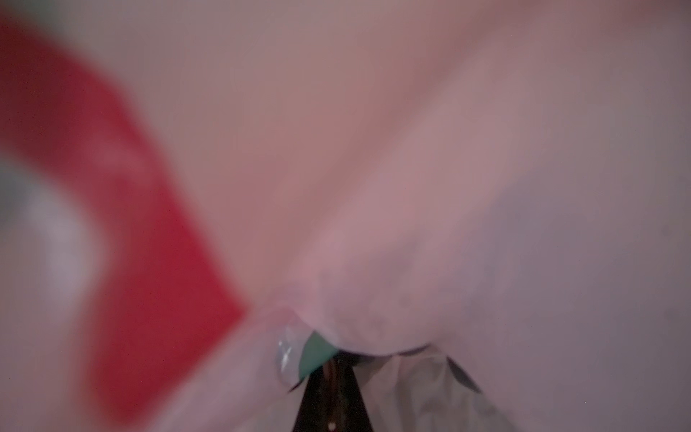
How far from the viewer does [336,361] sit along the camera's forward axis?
3.46 inches

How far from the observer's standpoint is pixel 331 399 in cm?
7.8

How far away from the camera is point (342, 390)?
0.07m

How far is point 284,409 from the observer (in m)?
0.10

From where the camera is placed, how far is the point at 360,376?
106 millimetres

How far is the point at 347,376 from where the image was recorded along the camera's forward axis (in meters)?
0.08
